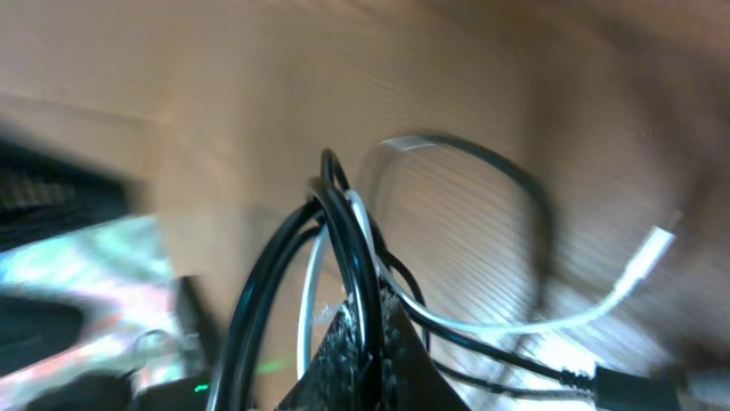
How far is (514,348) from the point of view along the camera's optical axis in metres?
0.17

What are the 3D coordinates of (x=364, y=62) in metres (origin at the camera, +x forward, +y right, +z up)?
(0.272, 0.002, 0.104)

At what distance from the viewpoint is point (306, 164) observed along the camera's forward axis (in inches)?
12.86

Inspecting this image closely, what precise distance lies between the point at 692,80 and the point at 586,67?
0.122 ft

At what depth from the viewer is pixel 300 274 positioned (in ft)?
1.09

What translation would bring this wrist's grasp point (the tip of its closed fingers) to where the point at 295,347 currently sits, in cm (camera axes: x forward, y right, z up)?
(23.4, -5.8, -9.3)

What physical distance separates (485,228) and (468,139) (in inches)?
1.93

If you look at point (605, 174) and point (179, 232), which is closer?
point (605, 174)

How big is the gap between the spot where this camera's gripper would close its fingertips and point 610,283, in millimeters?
112

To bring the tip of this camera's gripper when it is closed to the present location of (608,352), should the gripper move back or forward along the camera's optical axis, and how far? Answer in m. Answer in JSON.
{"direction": "forward", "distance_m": 0.051}

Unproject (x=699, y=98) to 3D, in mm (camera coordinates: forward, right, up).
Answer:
(129, 119, 37)

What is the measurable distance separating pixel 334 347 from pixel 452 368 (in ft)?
0.50

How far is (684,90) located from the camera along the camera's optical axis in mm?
132

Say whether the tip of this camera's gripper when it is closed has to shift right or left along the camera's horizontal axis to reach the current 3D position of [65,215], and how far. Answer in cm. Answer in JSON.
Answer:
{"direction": "left", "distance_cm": 11.6}

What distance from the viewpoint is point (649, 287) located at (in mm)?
137

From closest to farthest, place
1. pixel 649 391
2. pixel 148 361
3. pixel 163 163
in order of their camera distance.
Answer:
pixel 649 391
pixel 148 361
pixel 163 163

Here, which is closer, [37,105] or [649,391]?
[649,391]

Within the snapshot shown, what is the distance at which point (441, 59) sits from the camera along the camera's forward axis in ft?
0.71

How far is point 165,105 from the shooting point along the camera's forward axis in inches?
29.95

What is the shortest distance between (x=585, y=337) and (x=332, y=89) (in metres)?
0.24

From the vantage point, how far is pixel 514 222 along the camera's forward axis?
17.8cm

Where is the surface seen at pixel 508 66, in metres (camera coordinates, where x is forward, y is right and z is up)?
(0.185, 0.074, 0.069)

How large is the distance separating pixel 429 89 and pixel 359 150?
0.231 feet

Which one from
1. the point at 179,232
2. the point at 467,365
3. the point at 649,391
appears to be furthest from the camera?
the point at 179,232

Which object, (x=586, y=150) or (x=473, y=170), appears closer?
(x=586, y=150)

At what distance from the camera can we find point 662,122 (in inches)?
5.37

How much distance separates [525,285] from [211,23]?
0.58m
